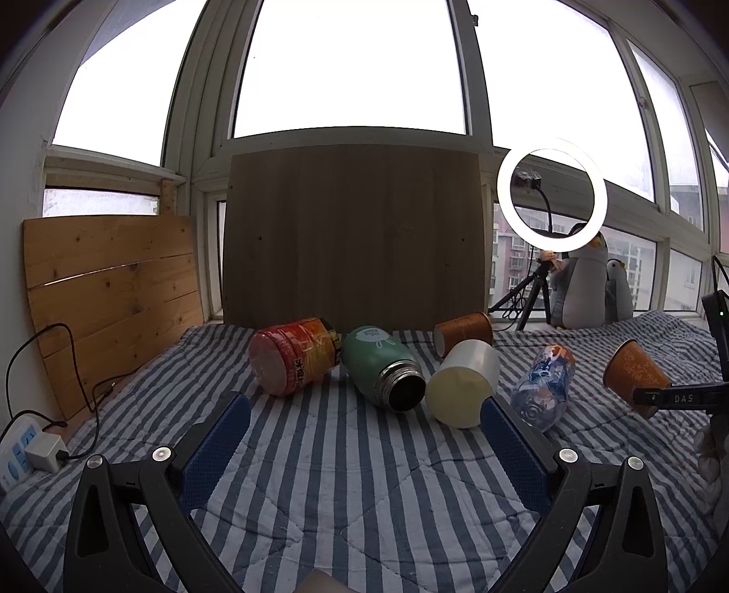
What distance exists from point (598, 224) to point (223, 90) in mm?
948

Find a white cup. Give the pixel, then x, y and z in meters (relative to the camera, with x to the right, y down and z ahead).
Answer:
(464, 382), at (0.096, 0.071, 0.257)

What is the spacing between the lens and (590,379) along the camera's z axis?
1.073 feet

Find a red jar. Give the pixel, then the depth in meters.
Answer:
(294, 355), 0.306 meters

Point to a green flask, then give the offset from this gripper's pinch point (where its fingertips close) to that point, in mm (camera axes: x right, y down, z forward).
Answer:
(381, 364), offset (16, 22, 164)

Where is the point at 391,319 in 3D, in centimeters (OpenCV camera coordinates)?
(5.0, 1.7, 55.2)

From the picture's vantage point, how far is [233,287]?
54.5 centimetres

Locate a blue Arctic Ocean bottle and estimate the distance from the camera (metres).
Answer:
[541, 386], 0.232 metres

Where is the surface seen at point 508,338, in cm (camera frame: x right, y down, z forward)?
(27.9, 5.5, 49.9)

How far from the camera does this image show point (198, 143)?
20.40 inches

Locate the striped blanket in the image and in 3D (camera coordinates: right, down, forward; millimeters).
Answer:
[346,478], at (-16, 139, 203)

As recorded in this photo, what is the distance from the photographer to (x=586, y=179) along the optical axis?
53.5 cm

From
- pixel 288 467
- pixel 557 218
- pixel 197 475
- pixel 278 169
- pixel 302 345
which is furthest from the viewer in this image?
pixel 557 218

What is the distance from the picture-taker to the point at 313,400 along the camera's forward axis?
32.1 centimetres

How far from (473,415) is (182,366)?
41.8 centimetres

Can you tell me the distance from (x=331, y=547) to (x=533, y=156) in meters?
0.783

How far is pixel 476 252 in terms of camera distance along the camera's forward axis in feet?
1.770

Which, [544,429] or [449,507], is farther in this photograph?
[544,429]

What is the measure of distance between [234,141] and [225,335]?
18.17 inches

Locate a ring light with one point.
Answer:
(551, 193)

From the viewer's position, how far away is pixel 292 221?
0.530 meters

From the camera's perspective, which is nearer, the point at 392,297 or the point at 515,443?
the point at 515,443

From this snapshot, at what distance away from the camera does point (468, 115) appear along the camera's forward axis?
532 millimetres
